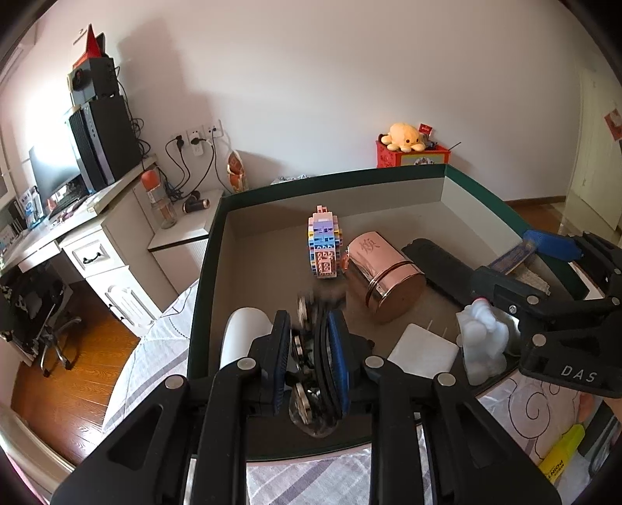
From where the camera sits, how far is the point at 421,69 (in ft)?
2.700

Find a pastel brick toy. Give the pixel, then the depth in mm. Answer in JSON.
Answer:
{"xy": [325, 249], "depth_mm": 174}

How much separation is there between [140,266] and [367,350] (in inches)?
37.26

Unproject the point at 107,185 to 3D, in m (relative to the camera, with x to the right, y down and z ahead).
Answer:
(-0.775, -0.274, 0.669)

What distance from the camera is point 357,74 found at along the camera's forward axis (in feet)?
2.763

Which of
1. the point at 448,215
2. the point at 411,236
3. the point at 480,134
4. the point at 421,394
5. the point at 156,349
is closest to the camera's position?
the point at 421,394

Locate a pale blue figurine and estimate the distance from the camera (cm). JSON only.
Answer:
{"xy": [482, 342], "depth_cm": 9.3}

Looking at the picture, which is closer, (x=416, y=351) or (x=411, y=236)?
(x=416, y=351)

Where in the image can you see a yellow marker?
(560, 455)

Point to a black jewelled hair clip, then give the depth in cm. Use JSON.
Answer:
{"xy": [307, 373], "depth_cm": 10.0}

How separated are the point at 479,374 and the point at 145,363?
9.42 inches

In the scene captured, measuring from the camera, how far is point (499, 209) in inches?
7.02

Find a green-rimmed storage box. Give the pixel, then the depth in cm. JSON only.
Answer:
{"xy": [212, 259], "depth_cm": 17.5}

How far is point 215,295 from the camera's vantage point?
0.158 meters

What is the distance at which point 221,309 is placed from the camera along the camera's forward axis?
16.1 centimetres

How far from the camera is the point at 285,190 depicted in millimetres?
242

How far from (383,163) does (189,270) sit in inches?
40.03

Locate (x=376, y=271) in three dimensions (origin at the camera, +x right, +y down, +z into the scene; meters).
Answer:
(0.047, 0.010, 0.152)

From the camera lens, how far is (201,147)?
3.118ft

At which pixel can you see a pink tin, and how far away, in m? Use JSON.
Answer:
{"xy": [383, 280], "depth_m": 0.146}

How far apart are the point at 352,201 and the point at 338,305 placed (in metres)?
0.164

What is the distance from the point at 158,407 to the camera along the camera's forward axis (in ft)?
0.168

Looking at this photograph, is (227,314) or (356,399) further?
(227,314)
